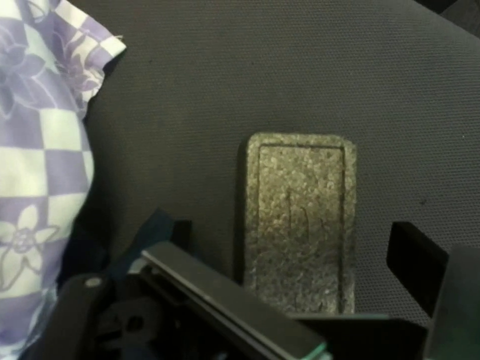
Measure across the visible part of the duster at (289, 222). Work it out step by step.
Real span ≈ 4.9 cm
Edge pixels: (243, 222), (353, 224)
Apparent span = sqrt((353 - 243)^2 + (224 - 222)^2) = 110 px
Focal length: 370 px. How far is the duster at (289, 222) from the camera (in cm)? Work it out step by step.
Depth = focal length * real span / apparent span = 370 * 4.9 / 110 = 16.5 cm
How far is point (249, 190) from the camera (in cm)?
16.3
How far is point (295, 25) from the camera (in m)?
0.19
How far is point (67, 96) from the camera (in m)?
0.14
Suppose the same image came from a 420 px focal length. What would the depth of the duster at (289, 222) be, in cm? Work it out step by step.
Depth = focal length * real span / apparent span = 420 * 4.9 / 110 = 18.7 cm
